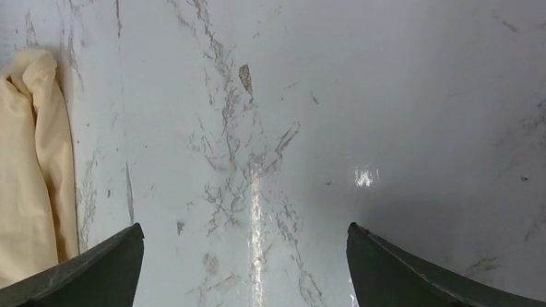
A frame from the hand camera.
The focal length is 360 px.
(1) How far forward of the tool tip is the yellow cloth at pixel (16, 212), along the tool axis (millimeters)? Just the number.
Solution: 97
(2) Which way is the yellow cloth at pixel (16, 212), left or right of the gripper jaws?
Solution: left
